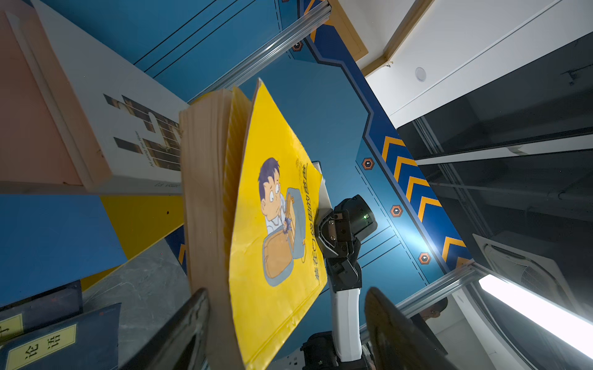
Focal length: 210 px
1. Does the white book at (128,128) have to be pushed rightward to align with the gripper, assuming the gripper remains in place?
Yes.
2. If the gripper wants to line up with the page block at (205,224), which way should it move laterally?
left
3. Compared to the white book at (128,128), which way vertically is the page block at (205,224) in the image, down or up?
down
4. When the white book at (128,128) is moved over to the page block at (205,224), does it end up farther from the camera or closer to it?
closer
